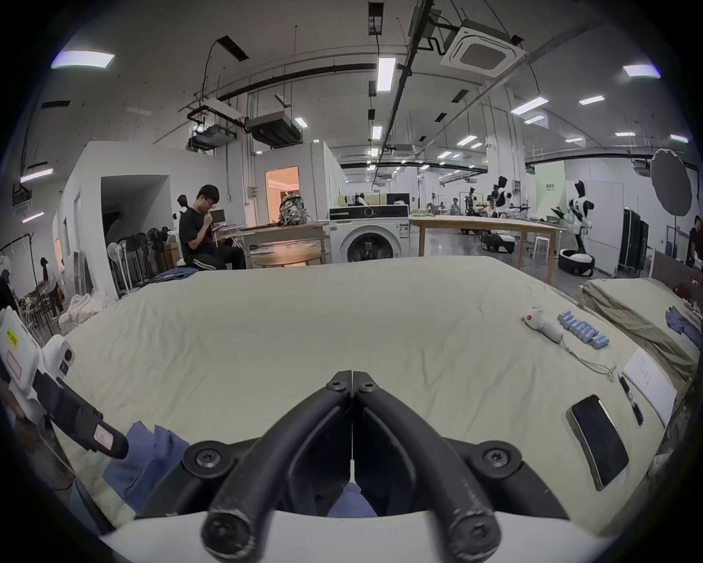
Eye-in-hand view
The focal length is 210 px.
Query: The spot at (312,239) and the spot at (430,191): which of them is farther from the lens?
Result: the spot at (430,191)
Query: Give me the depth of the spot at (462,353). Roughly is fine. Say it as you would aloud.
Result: thirty-four centimetres
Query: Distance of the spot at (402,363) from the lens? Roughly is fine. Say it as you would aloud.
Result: thirty-four centimetres
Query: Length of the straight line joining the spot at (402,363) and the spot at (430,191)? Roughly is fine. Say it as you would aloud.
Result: eight hundred thirty centimetres
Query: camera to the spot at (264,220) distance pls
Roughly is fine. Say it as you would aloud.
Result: six hundred thirty centimetres
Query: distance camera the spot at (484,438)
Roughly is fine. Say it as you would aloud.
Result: eighteen centimetres
